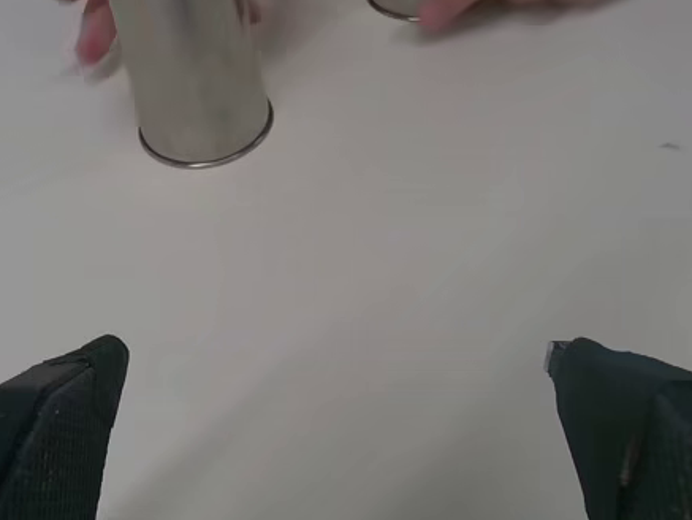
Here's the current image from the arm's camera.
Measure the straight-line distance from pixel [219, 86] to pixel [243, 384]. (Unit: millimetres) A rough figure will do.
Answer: 116 mm
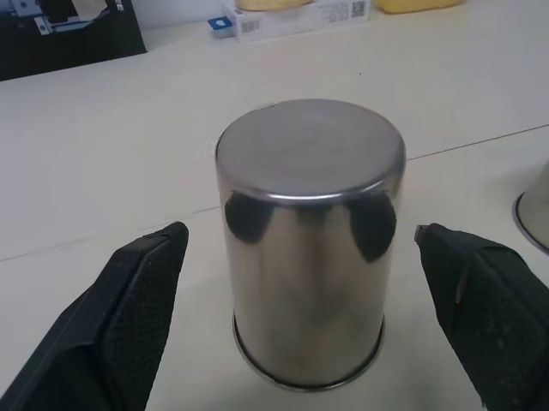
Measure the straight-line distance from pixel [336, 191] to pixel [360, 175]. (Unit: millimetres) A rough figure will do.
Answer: 8 mm
